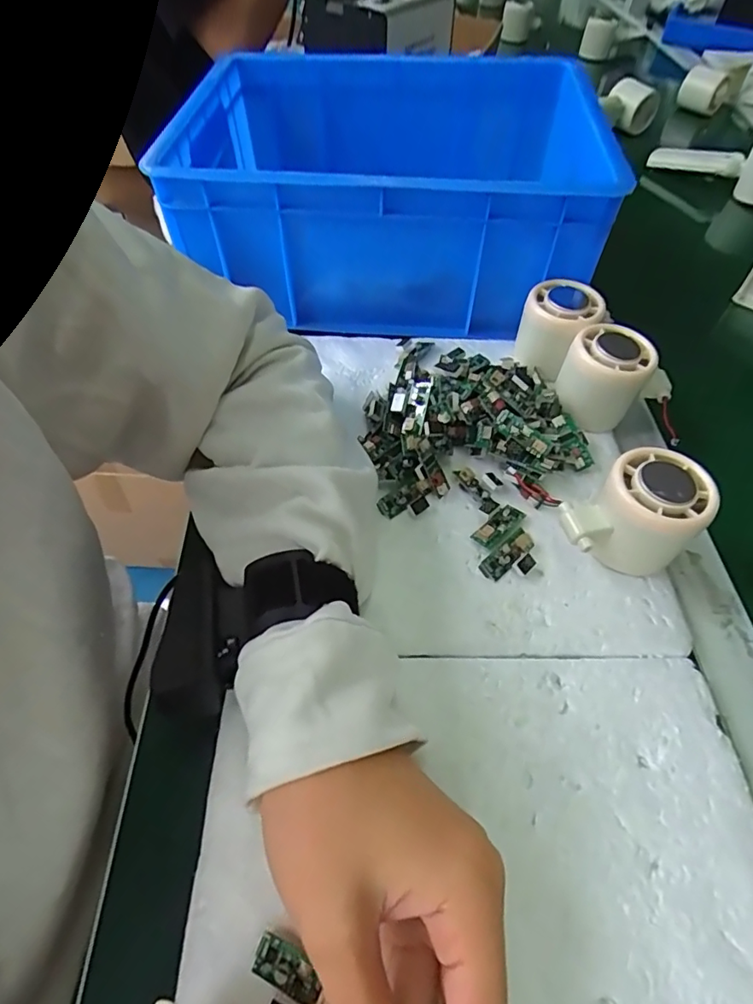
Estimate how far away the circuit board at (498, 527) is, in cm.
32.1
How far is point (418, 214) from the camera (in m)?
0.410
